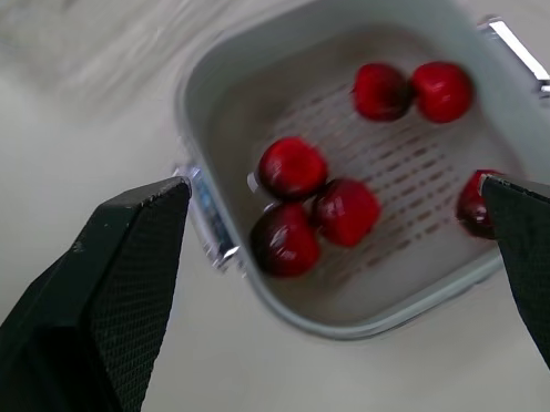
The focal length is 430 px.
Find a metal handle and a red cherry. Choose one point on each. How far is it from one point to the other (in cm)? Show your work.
Metal handle: at (216, 241), depth ≈ 17.0 cm
Red cherry: at (440, 84), depth ≈ 20.8 cm
Difference in the image plane ≈ 12.1 cm
Depth difference = 20.8 - 17.0 = 3.8 cm
Total distance = √(difference in the image plane² + depth difference²) = √(12.1² + 3.8²) = 12.7 cm
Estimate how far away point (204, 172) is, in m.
0.180
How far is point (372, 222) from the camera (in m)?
0.197
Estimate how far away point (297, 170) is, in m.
0.197
